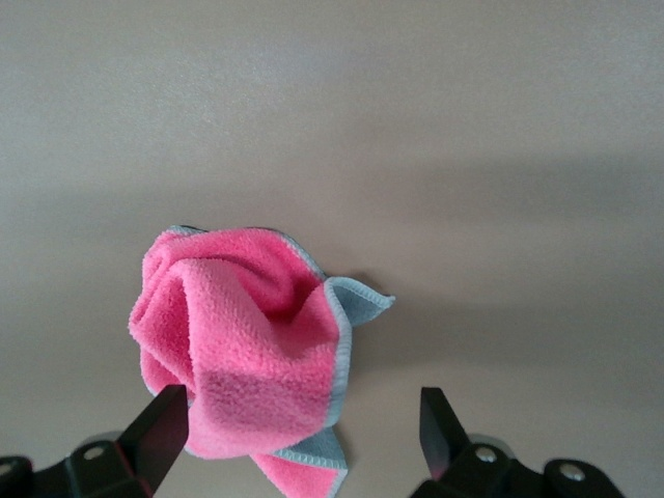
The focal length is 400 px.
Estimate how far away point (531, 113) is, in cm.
18.9
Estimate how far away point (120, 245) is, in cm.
23.6
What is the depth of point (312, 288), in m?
0.22
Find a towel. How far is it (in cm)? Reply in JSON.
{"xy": [239, 321], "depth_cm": 16.2}
